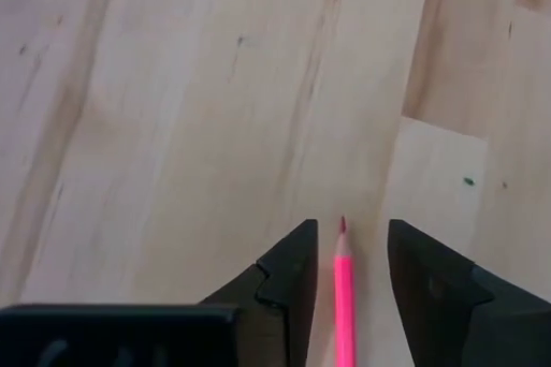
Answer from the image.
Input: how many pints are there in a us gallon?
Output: there are 8 pints in a us gallon.
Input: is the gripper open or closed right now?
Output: it's open
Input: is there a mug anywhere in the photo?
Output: no, there's no mug in view.
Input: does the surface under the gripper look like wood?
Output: yes, it looks like wood
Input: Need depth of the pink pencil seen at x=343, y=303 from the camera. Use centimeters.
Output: 13.5
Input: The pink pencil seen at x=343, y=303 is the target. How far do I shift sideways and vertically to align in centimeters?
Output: left by 0.4; down by 3.7
